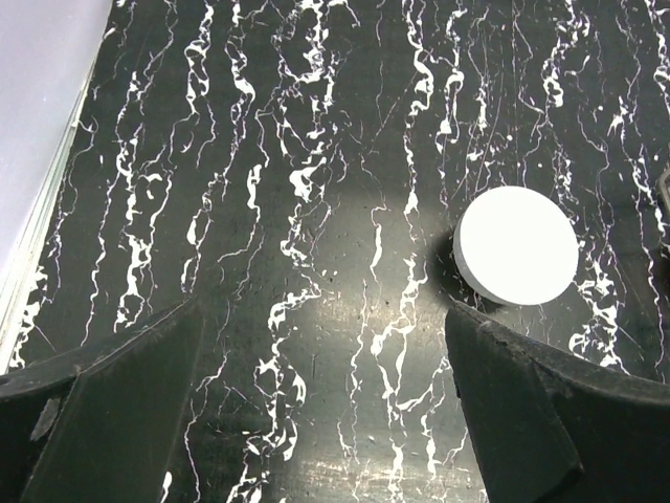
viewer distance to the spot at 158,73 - 47.8 centimeters
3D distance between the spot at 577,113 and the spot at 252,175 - 41.0 centimeters
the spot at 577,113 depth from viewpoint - 50.9 centimeters
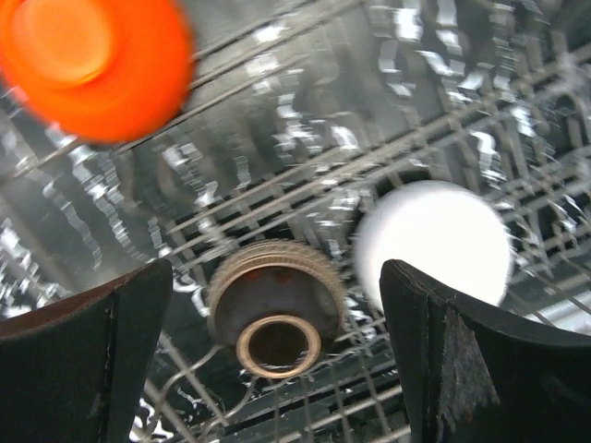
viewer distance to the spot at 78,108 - 19.6 centimeters
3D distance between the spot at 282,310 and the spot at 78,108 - 16.8 centimeters
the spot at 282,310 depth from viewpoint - 23.8 centimeters
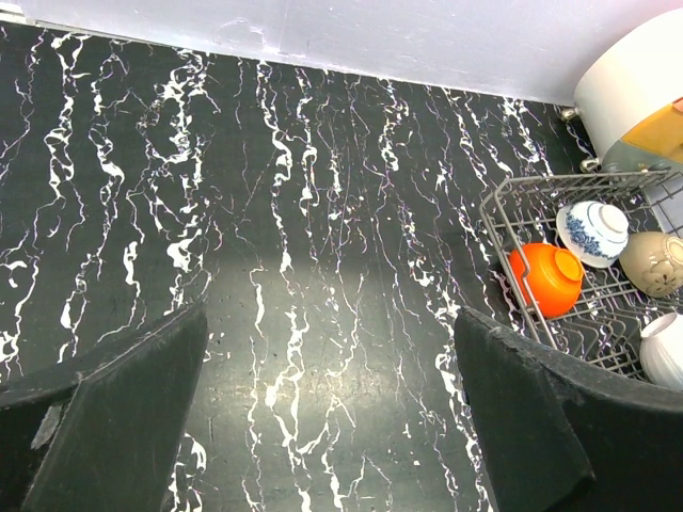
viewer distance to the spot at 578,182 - 73.3 centimeters
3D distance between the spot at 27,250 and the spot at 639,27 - 93.3 centimeters
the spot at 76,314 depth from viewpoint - 42.6 centimeters
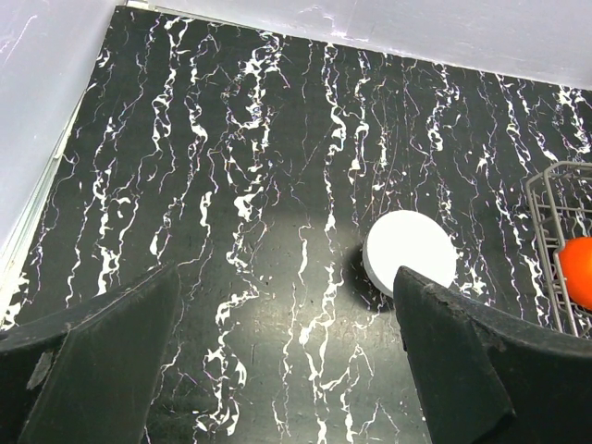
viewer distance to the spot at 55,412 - 7.0 centimeters
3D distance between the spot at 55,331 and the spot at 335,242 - 44.8 centimeters
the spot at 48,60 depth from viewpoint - 47.7 centimeters
